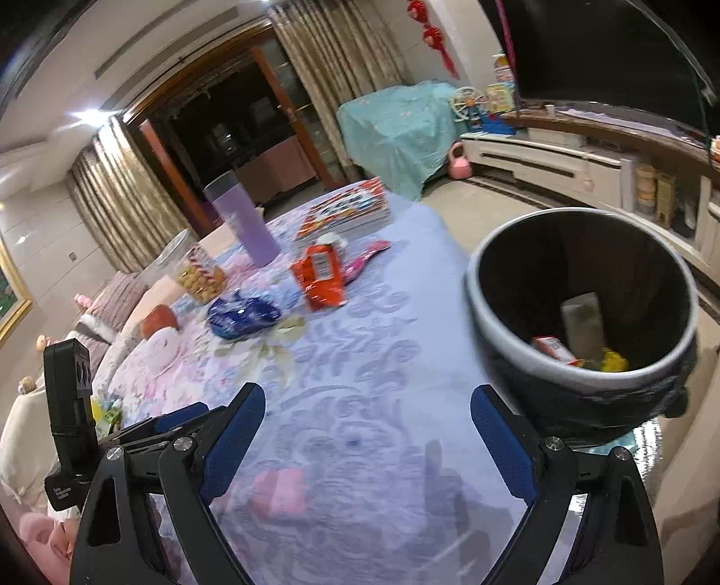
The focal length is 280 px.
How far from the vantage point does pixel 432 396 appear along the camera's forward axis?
175 mm

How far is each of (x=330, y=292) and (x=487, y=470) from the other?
0.220 m

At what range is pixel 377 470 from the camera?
154 mm

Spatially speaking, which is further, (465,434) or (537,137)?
(537,137)

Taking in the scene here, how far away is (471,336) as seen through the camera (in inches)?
7.50

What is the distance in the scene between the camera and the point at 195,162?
9.038 ft

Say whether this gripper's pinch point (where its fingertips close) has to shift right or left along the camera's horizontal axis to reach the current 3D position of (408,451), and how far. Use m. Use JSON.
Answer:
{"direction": "right", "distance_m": 0.025}

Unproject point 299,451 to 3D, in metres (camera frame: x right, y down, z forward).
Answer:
(-0.051, 0.107, 0.187)

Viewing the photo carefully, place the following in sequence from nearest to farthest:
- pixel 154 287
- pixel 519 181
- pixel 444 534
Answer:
pixel 444 534
pixel 519 181
pixel 154 287

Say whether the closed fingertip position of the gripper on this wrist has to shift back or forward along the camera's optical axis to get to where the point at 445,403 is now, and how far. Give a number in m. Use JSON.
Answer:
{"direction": "forward", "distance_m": 0.038}

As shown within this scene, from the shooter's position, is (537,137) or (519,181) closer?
(537,137)

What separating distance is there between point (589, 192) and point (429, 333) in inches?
47.20

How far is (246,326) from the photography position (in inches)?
12.21

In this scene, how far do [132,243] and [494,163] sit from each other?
3.288 meters

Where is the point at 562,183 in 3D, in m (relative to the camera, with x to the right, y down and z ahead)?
(0.904, -0.581, 0.938)

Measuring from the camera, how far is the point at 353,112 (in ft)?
6.132

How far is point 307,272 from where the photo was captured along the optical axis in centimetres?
28.7

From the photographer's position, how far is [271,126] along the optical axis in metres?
2.824

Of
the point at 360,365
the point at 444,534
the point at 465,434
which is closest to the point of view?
the point at 444,534

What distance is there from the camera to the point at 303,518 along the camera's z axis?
144 mm

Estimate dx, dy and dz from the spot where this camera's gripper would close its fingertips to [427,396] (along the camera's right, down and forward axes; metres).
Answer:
(0.040, 0.022, 0.048)

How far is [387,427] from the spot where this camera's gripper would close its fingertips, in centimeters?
6.4

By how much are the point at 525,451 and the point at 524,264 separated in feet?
0.760

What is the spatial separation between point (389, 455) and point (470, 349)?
9.0 cm

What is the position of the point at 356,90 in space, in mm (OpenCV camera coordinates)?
(-89, -2053, 2000)

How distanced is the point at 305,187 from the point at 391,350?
3.758 metres

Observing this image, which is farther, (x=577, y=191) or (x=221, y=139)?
(x=221, y=139)
